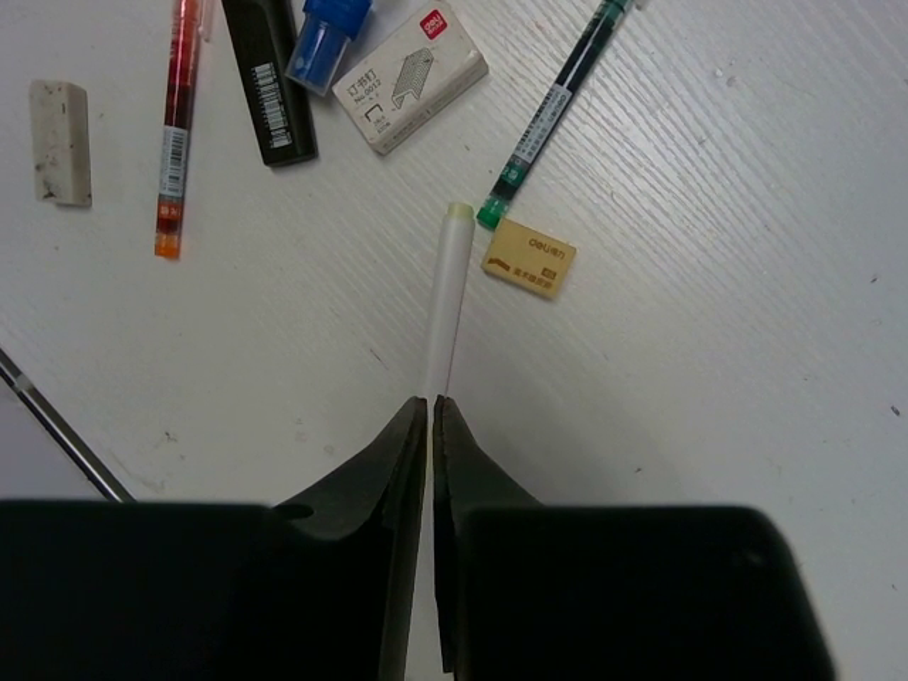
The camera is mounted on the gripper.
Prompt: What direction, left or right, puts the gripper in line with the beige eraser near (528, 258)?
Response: Right

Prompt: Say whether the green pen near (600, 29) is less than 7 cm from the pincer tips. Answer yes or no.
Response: No

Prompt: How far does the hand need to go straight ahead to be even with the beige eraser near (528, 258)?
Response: 8.4 cm

